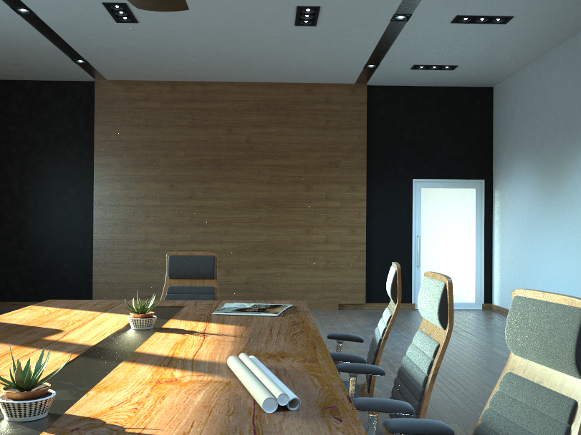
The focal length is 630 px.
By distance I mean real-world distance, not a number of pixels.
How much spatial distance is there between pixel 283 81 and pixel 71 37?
3513 mm

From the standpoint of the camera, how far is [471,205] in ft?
34.7

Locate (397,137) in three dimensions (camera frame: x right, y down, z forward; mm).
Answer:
(1782, -1336, 10540)

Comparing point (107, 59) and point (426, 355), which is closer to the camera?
point (426, 355)

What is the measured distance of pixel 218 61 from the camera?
9.16 m

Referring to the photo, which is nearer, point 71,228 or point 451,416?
point 451,416

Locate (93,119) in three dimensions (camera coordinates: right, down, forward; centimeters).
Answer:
(-322, -160, 1039)

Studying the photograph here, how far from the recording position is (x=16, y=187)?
1033cm

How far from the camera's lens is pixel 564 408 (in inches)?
64.7

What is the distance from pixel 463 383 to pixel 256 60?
554 centimetres

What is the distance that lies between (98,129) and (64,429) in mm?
9300

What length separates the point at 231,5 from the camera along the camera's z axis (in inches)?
270

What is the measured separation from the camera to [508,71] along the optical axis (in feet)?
31.3

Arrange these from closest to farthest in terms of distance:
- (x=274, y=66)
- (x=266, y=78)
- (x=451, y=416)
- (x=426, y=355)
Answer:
(x=426, y=355) → (x=451, y=416) → (x=274, y=66) → (x=266, y=78)

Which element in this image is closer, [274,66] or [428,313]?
[428,313]

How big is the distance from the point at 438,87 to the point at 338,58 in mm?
2440

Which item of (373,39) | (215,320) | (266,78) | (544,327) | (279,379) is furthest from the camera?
(266,78)

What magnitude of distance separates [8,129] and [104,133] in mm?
1578

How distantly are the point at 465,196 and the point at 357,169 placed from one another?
6.14 feet

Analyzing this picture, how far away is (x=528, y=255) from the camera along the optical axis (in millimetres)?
9085

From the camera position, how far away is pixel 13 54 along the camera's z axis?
883 centimetres

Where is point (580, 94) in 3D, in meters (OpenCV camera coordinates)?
(3.47, -1.47, 7.60)

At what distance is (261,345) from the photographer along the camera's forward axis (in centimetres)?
272
